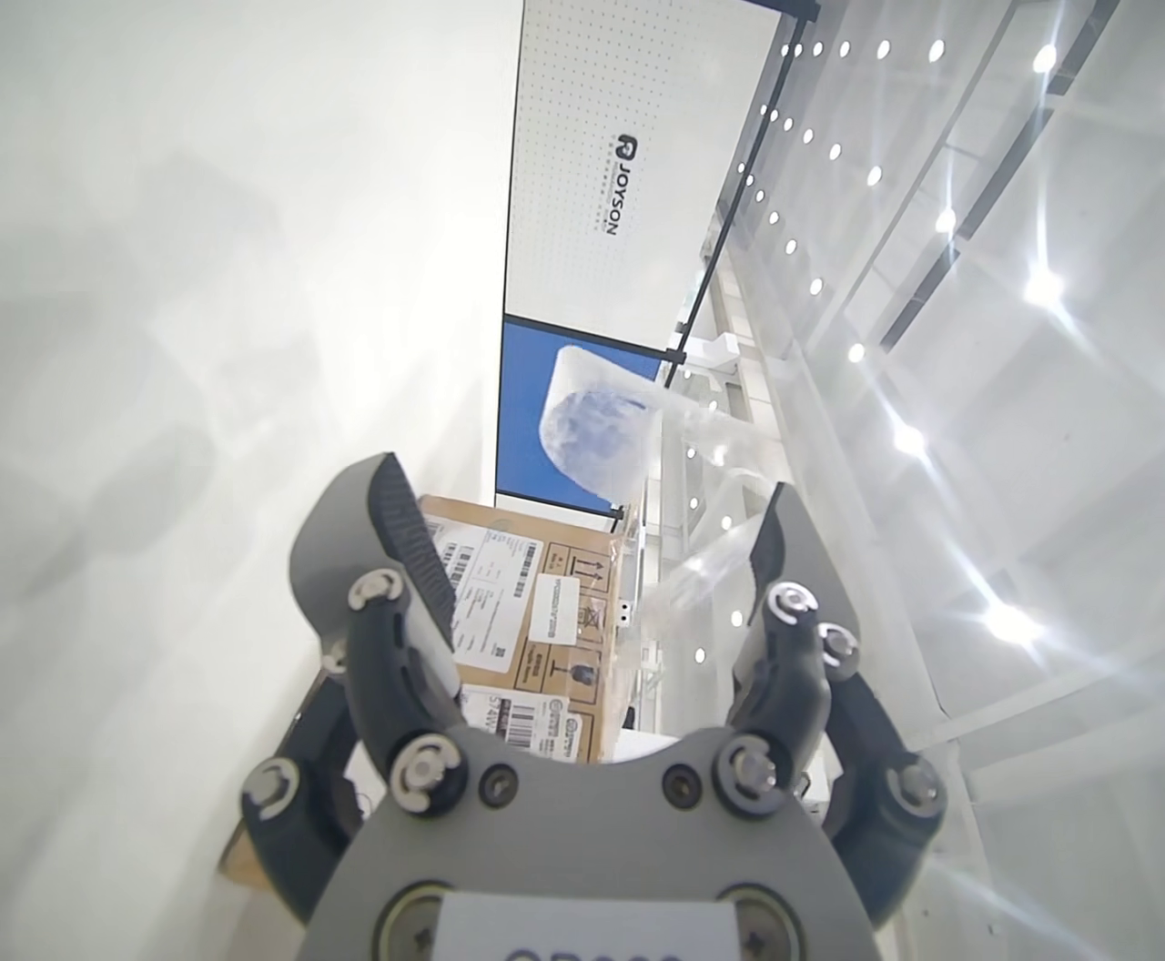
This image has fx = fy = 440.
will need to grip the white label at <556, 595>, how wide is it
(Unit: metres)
0.029 m
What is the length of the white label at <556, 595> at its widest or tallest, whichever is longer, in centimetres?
4.5 cm
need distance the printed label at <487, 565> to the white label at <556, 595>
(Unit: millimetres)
50 mm
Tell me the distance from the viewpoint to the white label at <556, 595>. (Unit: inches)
11.4 in
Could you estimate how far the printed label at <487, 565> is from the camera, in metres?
0.289 m
